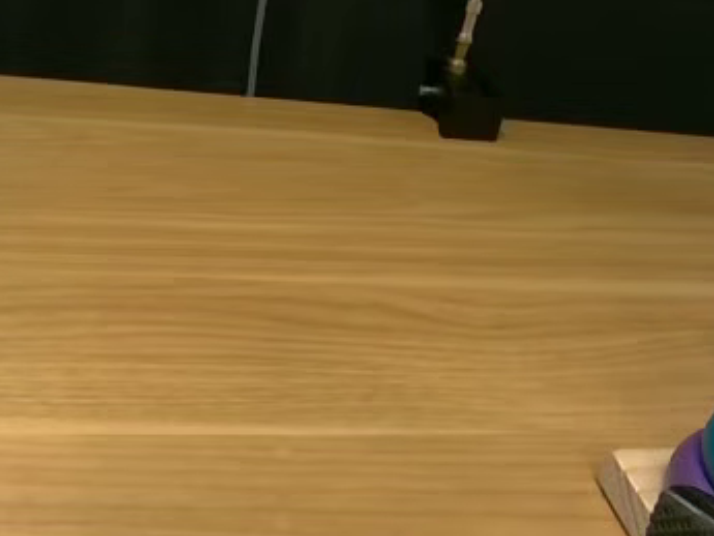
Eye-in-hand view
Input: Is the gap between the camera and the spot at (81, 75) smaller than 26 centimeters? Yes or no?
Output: No.
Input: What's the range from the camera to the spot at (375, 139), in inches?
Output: 23.3 inches.
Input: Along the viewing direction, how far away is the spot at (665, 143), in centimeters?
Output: 69.8 centimeters.
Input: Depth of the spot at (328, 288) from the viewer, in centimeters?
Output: 41.5 centimeters.
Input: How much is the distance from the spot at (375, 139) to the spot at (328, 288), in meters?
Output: 0.206 meters.
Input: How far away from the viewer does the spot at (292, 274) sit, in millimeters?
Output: 419 millimeters.
